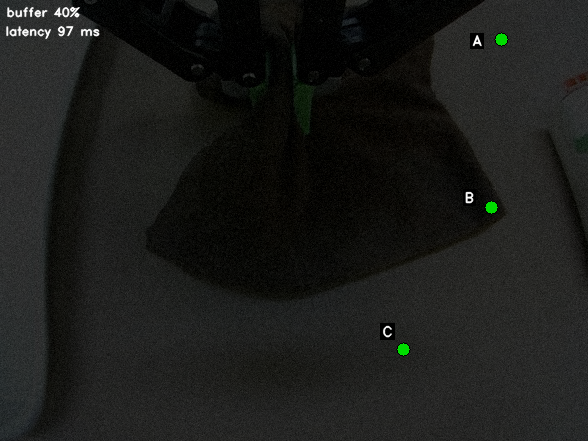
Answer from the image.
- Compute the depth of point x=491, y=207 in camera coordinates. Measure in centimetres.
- 14.7 cm.
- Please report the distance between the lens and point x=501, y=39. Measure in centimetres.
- 20.2 cm.
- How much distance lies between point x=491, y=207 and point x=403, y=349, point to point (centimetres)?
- 8.2 cm.
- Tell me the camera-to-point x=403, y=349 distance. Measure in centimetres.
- 12.8 cm.
